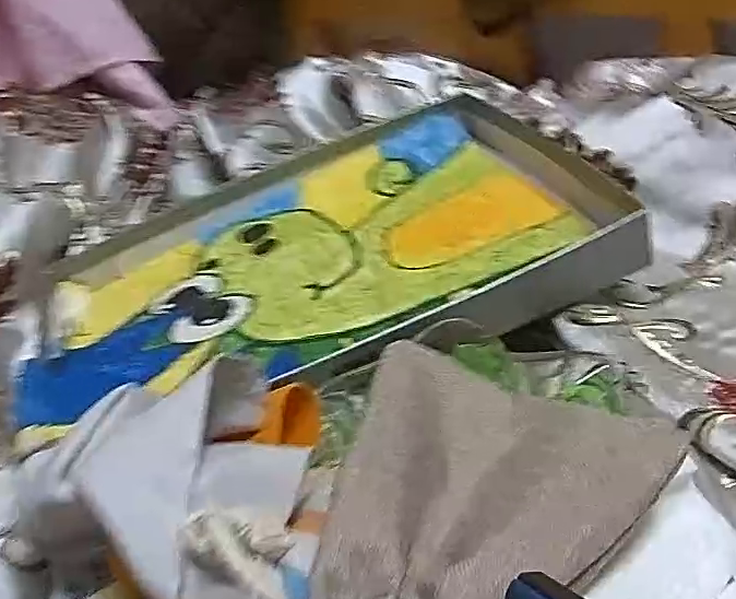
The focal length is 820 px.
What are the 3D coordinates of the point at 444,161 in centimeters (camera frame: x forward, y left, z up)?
(60.7, -5.9, 10.3)

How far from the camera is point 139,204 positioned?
753 millimetres

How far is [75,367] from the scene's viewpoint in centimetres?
49.9

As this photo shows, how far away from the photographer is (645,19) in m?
0.627

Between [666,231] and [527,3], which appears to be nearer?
[666,231]

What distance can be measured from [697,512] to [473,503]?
90mm

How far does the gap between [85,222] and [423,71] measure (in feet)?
1.083

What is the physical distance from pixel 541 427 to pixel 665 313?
0.723ft

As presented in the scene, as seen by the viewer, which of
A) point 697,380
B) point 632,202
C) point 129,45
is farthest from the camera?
point 129,45

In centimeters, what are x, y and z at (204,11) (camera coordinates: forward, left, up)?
(88.4, 17.7, 33.3)

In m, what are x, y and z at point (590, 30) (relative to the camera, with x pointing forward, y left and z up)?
(0.668, -0.198, 0.234)

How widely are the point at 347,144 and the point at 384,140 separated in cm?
3.0

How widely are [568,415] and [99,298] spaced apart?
413mm

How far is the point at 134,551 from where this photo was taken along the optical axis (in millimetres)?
230

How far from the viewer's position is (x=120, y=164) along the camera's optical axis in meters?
0.768

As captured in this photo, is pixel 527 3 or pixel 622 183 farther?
pixel 527 3

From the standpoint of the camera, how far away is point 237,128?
782 millimetres

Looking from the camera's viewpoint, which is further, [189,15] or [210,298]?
[189,15]

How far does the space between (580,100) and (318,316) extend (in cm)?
26.5

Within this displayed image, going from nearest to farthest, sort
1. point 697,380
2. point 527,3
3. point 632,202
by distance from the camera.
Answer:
point 697,380 → point 632,202 → point 527,3

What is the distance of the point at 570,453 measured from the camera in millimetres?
241

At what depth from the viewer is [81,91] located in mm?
851

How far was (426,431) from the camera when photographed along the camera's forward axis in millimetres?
250
